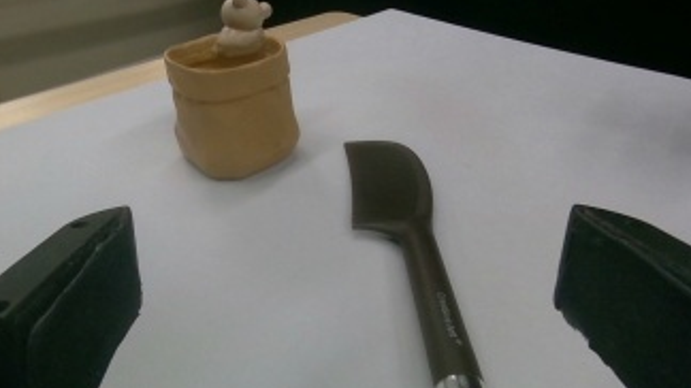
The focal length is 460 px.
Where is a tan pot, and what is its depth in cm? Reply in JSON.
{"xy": [237, 126], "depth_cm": 28.6}
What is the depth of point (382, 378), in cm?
19.7
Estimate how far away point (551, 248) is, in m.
0.26
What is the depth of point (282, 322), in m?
0.22
